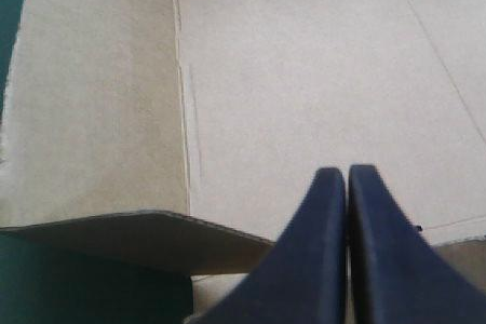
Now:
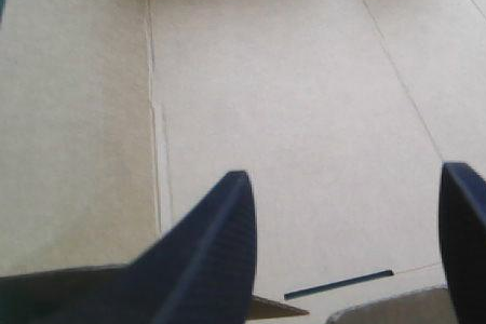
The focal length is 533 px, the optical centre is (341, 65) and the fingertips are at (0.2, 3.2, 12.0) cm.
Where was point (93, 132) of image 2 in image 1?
[121, 90]
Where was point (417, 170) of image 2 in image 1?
[446, 128]
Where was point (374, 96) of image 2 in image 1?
[402, 55]
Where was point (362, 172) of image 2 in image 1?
[390, 130]
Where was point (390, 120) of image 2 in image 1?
[418, 79]
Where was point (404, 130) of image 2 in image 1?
[433, 89]
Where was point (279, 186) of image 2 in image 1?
[306, 143]
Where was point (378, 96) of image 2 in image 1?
[406, 55]
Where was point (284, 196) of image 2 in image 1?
[312, 153]
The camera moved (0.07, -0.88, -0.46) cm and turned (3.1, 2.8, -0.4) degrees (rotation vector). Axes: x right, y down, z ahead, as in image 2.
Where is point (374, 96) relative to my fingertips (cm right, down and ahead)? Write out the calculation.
In image 1: (402, 55)
Lens distortion: small
Corrected for the turn = (402, 55) rotated by (-3.1, -2.8, 0.4) degrees = (376, 84)
Disparity in y = 84 - 96 = -12 px
Pixels from centre = 84 - 65 = 19 px
Depth = (focal length * move down - pixels from centre * move ahead) / disparity = (533 * (-0.88) - 19 * (-0.46)) / (-12) = (-469.04 - (-8.74)) / (-12) = -460.3 / (-12) = 38.4 cm
Right of the camera = (x - centre x) * depth / focal length = (374 - 341) * 38.4 / 533 = 2.4 cm
Down from the camera = (y - centre y) * depth / focal length = (96 - 65) * 38.4 / 533 = 2.2 cm
Offset = (right, down, depth) - fingertips = (2.4, 2.2, 38.4) - (0.2, 3.2, 12.0) = (2.2, -1.0, 26.4) cm
Between the fingers? no
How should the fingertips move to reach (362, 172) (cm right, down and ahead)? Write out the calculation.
In image 1: (390, 130)
Lens distortion: small
Corrected for the turn = (390, 130) rotated by (-3.1, -2.8, 0.4) degrees = (364, 159)
Disparity in y = 159 - 172 = -13 px
Pixels from centre = 159 - 65 = 94 px
Depth = (focal length * move down - pixels from centre * move ahead) / disparity = (533 * (-0.88) - 94 * (-0.46)) / (-13) = (-469.04 - (-43.24)) / (-13) = -425.8 / (-13) = 32.8 cm
Right of the camera = (x - centre x) * depth / focal length = (362 - 341) * 32.8 / 533 = 1.3 cm
Down from the camera = (y - centre y) * depth / focal length = (172 - 65) * 32.8 / 533 = 6.6 cm
Offset = (right, down, depth) - fingertips = (1.3, 6.6, 32.8) - (0.2, 3.2, 12.0) = (1.1, 3.4, 20.8) cm
Between the fingers? no
